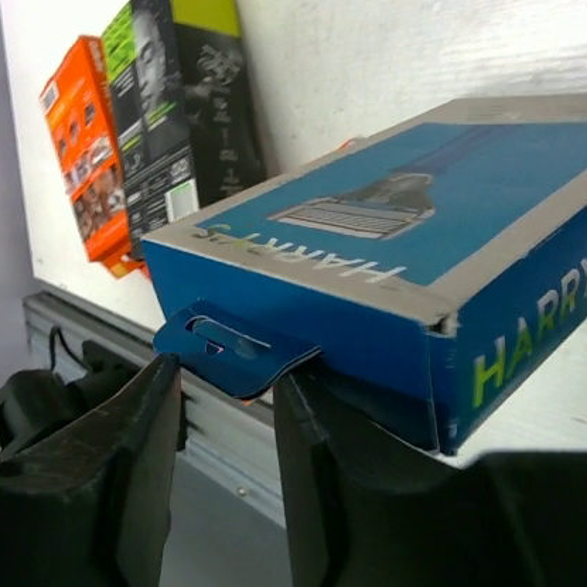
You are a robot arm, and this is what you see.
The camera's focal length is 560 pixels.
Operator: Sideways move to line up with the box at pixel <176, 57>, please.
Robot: Left 3.0 cm
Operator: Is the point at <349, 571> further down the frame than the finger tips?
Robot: Yes
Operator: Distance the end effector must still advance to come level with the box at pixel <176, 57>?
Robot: 25.4 cm
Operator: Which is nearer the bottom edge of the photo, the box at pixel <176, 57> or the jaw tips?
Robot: The jaw tips
